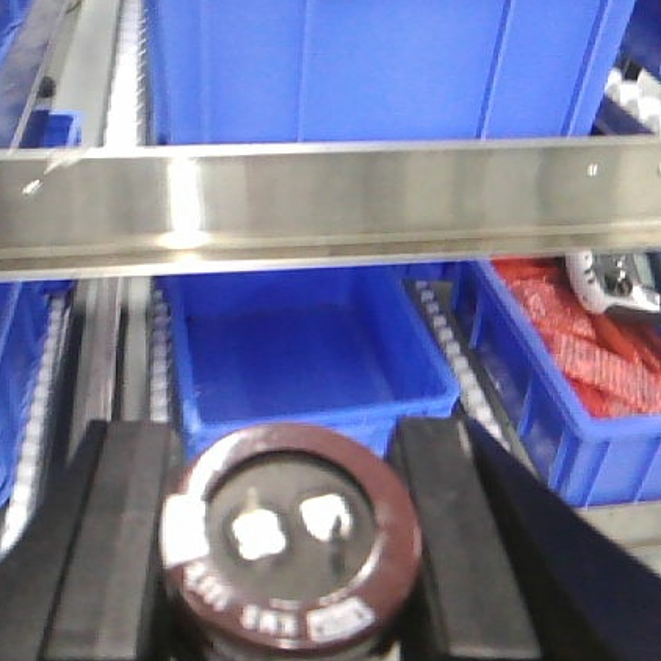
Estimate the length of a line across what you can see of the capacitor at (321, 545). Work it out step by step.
Real span ≈ 2.9 cm
Endpoints: (160, 545), (422, 545)
Span in the image = 422 - 160 = 262 px
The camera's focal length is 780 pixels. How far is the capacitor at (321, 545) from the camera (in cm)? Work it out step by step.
Distance from the camera = focal length × real span / span in the image = 780 × 2.9 / 262 = 8.6 cm
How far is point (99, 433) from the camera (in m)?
0.105
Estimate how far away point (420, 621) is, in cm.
8.5
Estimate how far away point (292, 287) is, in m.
1.102
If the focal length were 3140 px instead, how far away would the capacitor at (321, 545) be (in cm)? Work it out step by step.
Distance from the camera = focal length × real span / span in the image = 3140 × 2.9 / 262 = 34.8 cm
